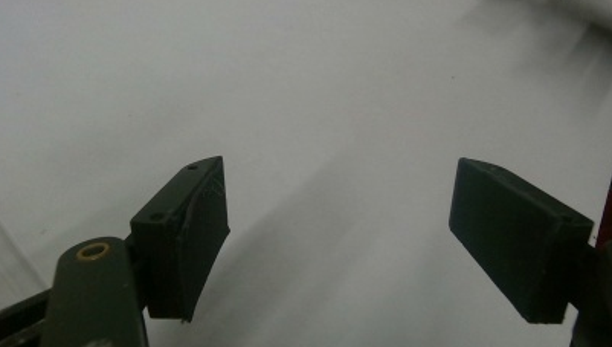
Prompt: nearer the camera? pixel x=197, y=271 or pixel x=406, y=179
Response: Pixel x=197, y=271 is nearer.

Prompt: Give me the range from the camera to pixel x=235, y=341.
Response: The camera is 11.7 cm from pixel x=235, y=341.

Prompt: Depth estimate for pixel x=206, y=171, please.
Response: The depth is 8.7 cm.

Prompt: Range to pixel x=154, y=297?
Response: Estimated at 7.0 cm.

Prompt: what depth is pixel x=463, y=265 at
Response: Around 15.2 cm.

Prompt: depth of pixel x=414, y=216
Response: That's 16.0 cm.

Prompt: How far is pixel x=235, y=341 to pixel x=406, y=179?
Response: The distance is about 10.9 cm.

